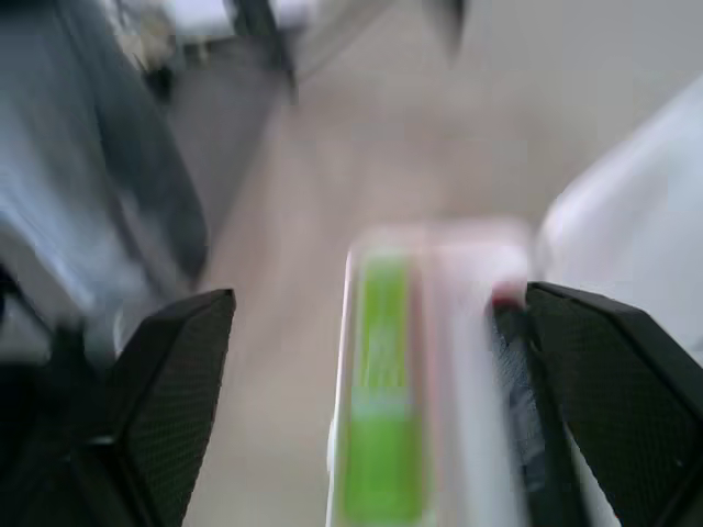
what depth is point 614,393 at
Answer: 3 in
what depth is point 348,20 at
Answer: 16 in
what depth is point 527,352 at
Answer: 7 in
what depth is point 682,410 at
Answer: 2 in
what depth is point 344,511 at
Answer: 7 in
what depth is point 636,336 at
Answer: 3 in
